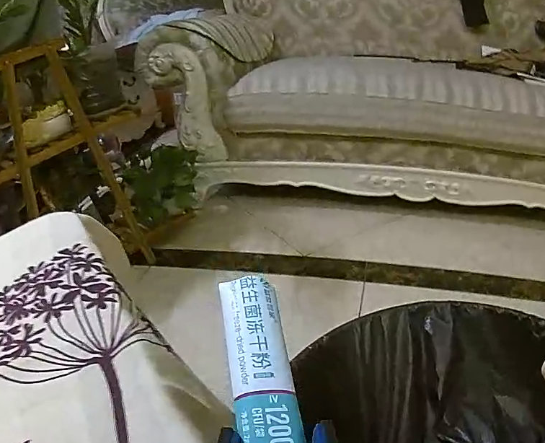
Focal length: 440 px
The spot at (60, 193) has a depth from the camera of 122.5 centimetres.
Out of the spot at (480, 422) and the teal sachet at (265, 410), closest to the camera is the teal sachet at (265, 410).
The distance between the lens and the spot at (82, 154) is 119.9 centimetres.
